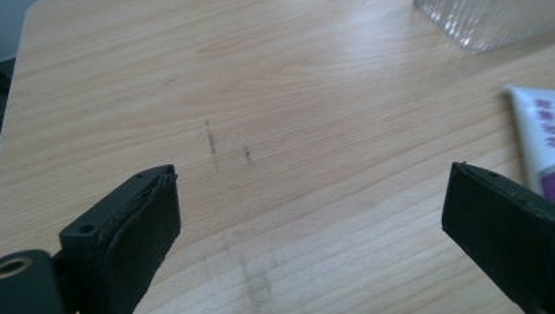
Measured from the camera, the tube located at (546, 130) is 158 millimeters away.
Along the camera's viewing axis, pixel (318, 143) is 190 millimeters out.
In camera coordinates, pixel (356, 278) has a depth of 145 millimeters.
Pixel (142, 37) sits 274 millimeters from the camera.
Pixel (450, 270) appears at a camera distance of 141 millimeters.
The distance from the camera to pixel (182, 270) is 157 millimeters.
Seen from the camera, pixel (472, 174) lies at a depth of 83 millimeters.
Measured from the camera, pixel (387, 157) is 179 millimeters away.
